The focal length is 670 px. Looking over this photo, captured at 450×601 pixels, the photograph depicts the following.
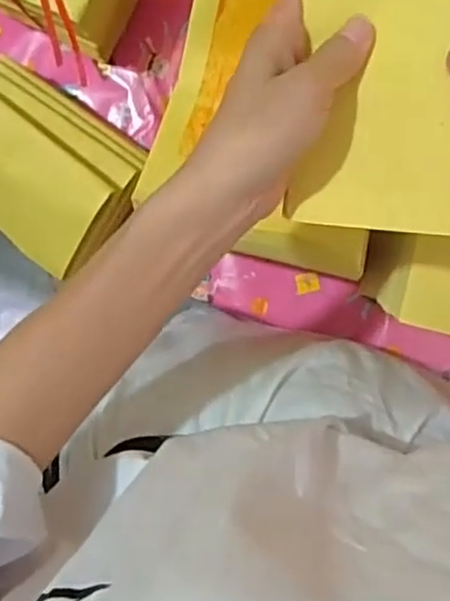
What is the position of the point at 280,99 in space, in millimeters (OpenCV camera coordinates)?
(25, -89, 286)

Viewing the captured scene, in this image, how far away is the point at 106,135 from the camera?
0.560 meters

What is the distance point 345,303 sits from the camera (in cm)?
61.3

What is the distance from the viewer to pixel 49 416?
33.7cm

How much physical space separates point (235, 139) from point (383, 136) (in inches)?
3.79

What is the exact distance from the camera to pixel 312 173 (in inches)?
13.07

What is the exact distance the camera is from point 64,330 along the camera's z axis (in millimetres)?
321

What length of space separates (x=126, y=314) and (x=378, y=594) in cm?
15.7

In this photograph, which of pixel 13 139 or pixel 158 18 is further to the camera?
pixel 158 18

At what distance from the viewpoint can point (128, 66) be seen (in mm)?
614

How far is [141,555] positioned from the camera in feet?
0.923

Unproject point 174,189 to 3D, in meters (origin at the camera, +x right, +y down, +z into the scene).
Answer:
(-0.022, -0.050, 0.294)

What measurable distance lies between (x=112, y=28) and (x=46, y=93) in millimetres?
89

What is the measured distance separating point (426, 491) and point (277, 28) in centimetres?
22.5

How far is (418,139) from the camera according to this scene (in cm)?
33.5

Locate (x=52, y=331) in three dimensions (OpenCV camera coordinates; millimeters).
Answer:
(-81, 13, 322)

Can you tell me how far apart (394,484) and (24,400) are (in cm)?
18.1

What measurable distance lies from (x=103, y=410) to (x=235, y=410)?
10.1 cm

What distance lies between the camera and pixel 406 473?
13.37 inches
